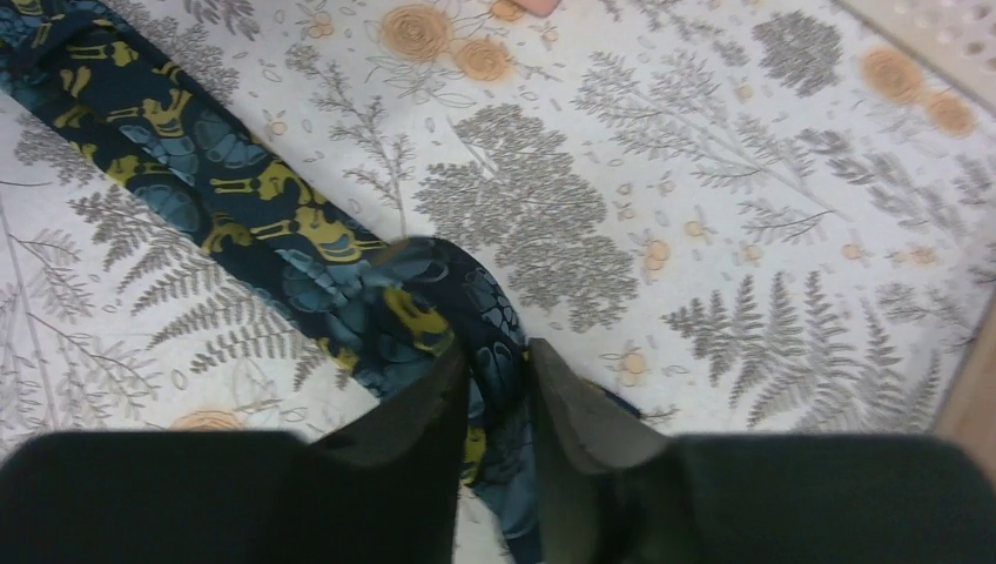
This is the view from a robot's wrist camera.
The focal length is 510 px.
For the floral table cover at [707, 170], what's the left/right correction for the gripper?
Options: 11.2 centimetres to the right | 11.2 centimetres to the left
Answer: 11.2 centimetres to the right
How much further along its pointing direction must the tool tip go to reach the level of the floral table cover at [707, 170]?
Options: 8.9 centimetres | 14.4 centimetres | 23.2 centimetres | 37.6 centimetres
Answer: 14.4 centimetres
